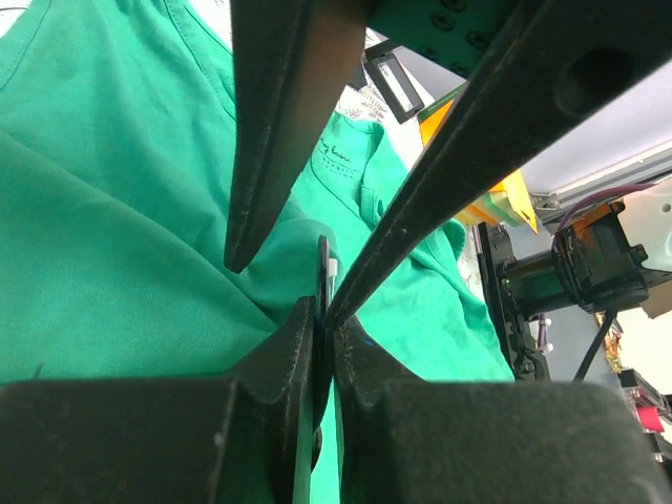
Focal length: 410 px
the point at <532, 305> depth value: 43.1 cm
